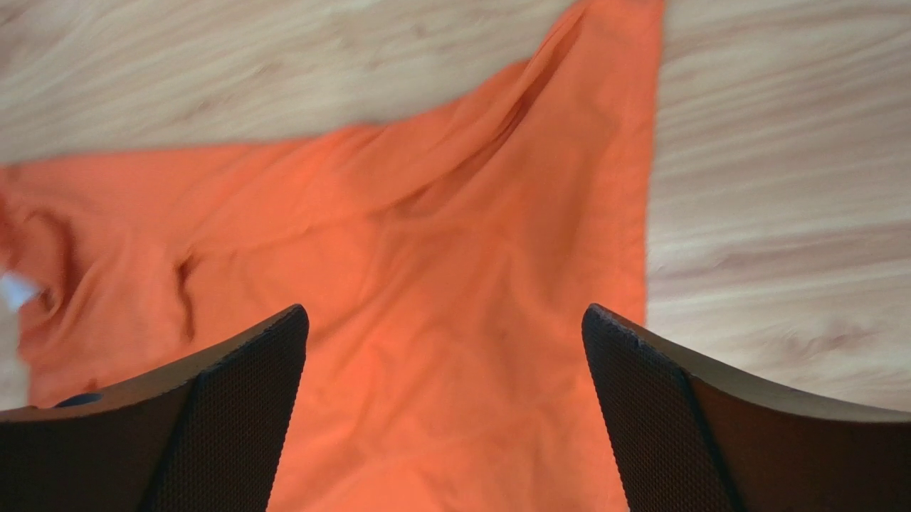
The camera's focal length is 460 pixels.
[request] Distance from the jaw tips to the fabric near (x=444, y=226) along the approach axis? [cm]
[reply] About 12.9 centimeters
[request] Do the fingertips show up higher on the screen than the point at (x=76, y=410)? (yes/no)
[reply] Yes
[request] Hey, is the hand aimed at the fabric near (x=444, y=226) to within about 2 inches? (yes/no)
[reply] No
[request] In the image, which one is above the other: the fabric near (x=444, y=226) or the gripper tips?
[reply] The fabric near (x=444, y=226)
